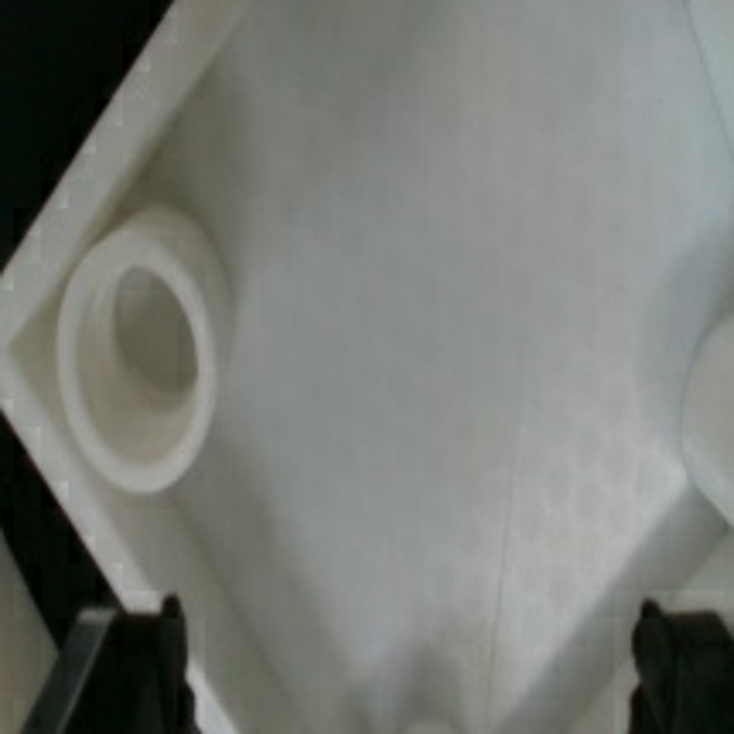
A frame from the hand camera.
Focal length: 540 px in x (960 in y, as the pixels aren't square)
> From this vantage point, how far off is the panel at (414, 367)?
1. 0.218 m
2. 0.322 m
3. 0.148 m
3
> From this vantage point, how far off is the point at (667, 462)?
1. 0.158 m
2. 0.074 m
1
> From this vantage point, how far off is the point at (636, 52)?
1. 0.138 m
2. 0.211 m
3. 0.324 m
1
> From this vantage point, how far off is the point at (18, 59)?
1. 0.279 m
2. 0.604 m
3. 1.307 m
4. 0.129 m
4
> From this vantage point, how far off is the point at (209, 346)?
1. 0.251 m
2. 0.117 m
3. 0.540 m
2
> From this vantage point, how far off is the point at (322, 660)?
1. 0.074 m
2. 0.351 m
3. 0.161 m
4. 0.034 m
3
